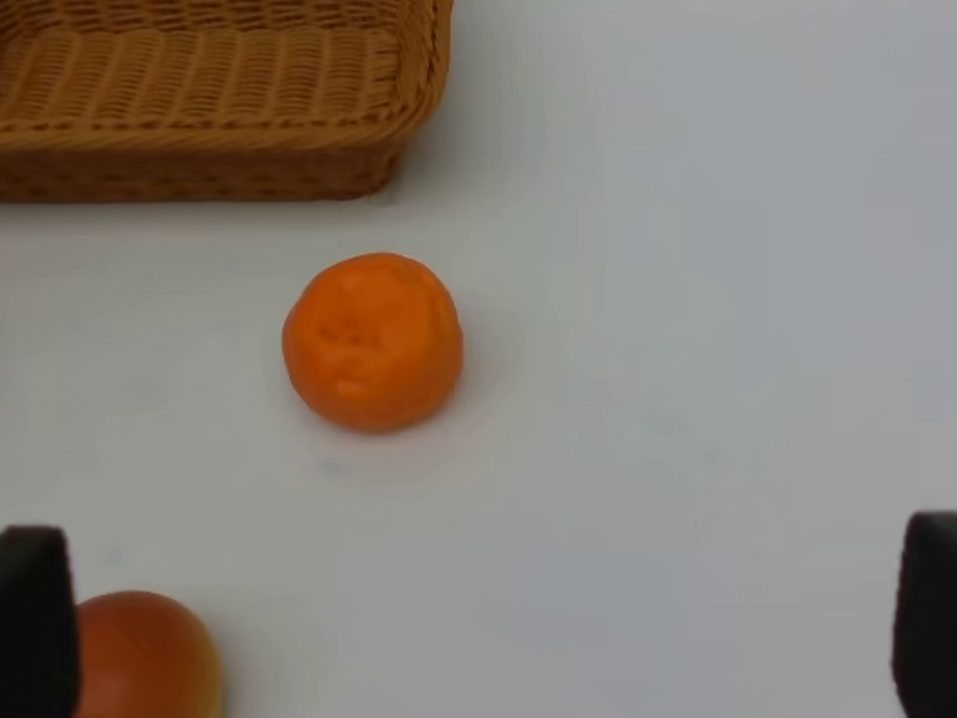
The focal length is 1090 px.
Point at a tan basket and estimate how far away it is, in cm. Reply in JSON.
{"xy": [131, 60], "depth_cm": 64.9}
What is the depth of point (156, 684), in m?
0.33
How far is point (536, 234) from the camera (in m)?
0.52
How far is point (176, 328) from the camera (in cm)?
50.1
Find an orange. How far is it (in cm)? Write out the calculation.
Pixel: (371, 337)
Endpoints: (288, 372), (456, 316)
Size in pixels = √((456 - 288)² + (372 - 316)²) = 177 px
True size ≈ 7.1 cm
Distance from the camera = focal length · true size / size in pixels = 1090 · 7.1 / 177 = 43.7 cm
